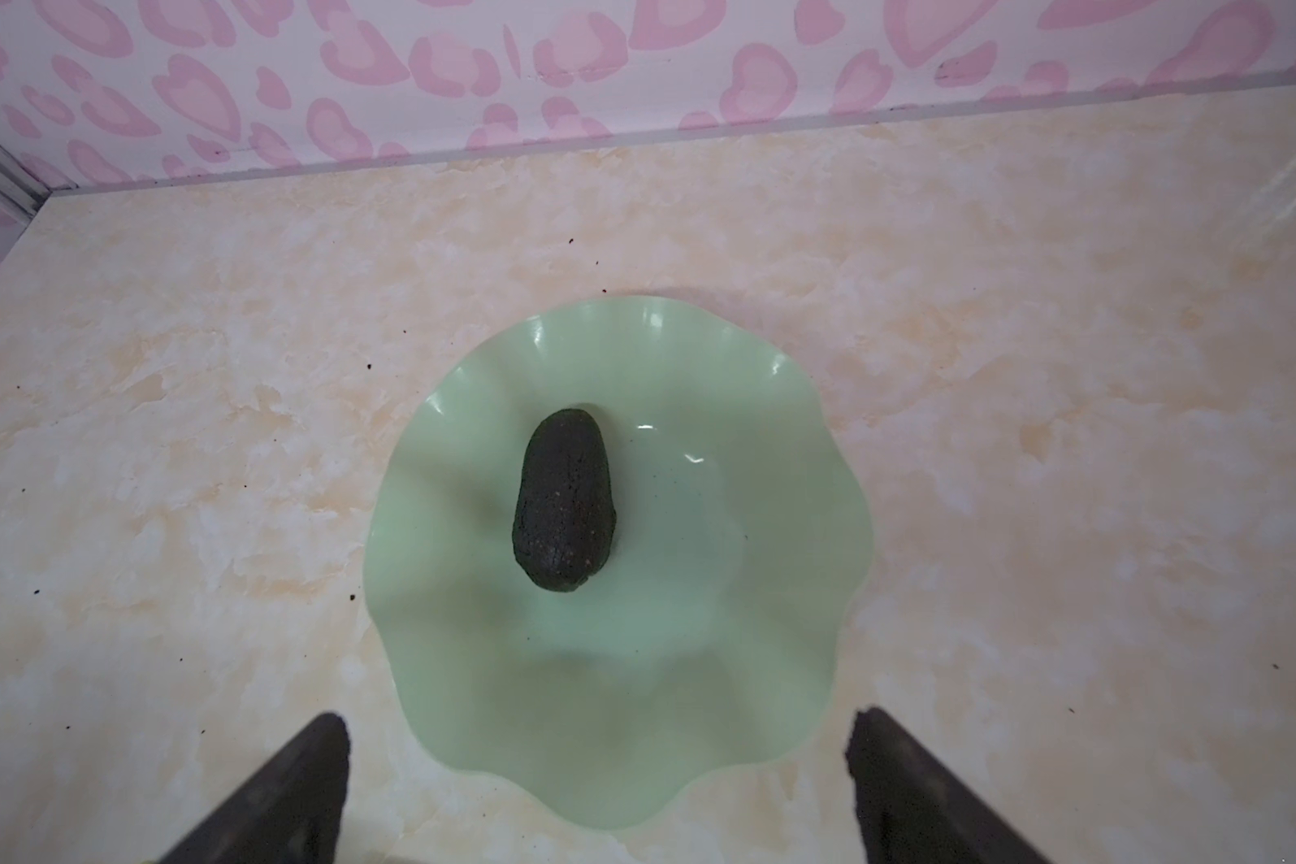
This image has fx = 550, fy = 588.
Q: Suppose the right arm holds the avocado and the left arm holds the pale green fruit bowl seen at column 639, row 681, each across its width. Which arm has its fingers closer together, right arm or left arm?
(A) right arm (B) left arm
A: A
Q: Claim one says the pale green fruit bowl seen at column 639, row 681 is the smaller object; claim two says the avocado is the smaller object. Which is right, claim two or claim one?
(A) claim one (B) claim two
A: B
